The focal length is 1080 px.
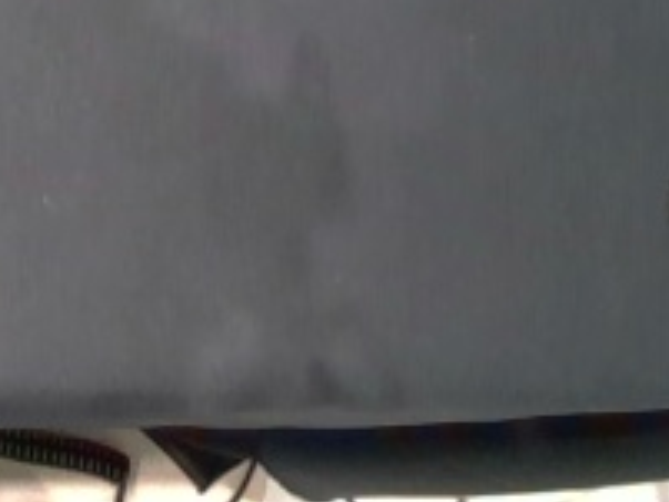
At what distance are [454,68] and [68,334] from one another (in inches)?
5.32

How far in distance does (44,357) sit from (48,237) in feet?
0.102

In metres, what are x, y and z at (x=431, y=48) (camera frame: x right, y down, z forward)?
(0.027, -0.059, 0.319)

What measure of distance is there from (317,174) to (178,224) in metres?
0.042

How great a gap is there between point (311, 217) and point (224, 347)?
0.143ft

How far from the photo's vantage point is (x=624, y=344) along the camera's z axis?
327 millimetres

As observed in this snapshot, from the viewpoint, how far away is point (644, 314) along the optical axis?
1.082ft

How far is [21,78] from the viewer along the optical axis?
27.9 cm

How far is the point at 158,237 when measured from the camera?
0.938 feet

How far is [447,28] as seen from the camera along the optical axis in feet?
1.056

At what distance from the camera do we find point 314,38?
1.011 ft

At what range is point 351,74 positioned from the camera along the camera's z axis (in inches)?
12.22

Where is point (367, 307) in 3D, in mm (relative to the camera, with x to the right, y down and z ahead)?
(8, 15, 303)

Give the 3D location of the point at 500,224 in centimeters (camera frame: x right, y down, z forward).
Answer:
(4.6, -0.8, 31.9)

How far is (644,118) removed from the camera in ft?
1.111

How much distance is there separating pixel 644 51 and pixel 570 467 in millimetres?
133

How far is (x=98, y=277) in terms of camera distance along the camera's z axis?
27.9 centimetres

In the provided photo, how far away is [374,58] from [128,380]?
0.116 metres
